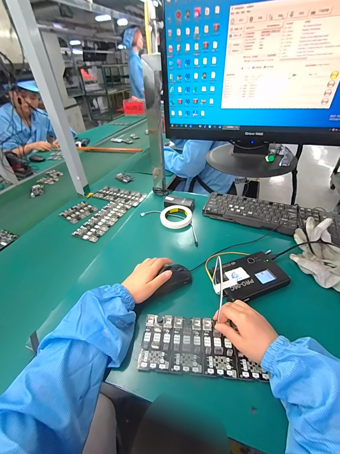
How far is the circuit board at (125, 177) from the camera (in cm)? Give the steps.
Edges: (117, 174), (131, 181)
Real size ≈ 7.9 cm
Size in the image = √((131 − 117)² + (181 − 174)²) = 16 px
Focal length ≈ 200 px
Distance from the camera = focal length × real size ÷ size in the image = 200 × 7.9 ÷ 16 = 98.8 cm
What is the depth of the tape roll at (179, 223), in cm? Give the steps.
Edges: (159, 217), (192, 217)
Real size ≈ 11.1 cm
Size in the image = 192 − 159 = 33 px
Distance from the camera = focal length × real size ÷ size in the image = 200 × 11.1 ÷ 33 = 67.3 cm
